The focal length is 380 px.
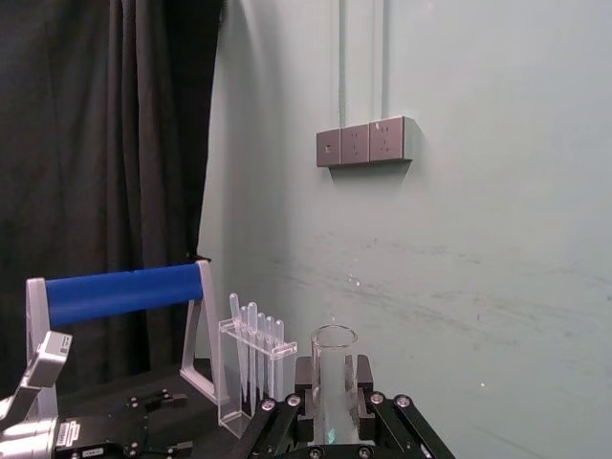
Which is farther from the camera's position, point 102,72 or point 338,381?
point 102,72

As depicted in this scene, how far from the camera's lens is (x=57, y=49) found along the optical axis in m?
1.06

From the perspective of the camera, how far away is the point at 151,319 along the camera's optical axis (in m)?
1.03

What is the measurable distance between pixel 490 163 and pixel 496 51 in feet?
0.65

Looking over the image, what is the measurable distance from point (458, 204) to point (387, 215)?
0.17 meters

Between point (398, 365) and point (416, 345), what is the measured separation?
2.96 inches

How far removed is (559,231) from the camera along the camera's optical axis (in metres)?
0.60

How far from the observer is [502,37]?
2.132 ft

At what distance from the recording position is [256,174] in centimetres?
127.1

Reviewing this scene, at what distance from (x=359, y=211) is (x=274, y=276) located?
41.9 centimetres

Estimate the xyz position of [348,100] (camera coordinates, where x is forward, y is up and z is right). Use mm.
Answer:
(934, 329, 102)

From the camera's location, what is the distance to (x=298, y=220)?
110.9cm

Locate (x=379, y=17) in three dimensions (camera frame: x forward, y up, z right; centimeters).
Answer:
(84.8, 49.0, 16.3)

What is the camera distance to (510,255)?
65.6 centimetres

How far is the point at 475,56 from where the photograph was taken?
27.06 inches

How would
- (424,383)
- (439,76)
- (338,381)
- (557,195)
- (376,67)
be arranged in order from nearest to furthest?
(338,381) < (557,195) < (439,76) < (424,383) < (376,67)

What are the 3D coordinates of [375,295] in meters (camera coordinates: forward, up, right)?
(0.895, -0.148, 0.161)

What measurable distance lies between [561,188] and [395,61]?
1.432ft

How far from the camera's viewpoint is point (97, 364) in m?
1.16

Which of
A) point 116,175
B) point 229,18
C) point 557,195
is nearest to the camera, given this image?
point 557,195

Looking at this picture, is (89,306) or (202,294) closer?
(89,306)

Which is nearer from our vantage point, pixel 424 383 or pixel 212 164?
pixel 424 383

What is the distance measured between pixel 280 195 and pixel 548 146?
2.435 feet
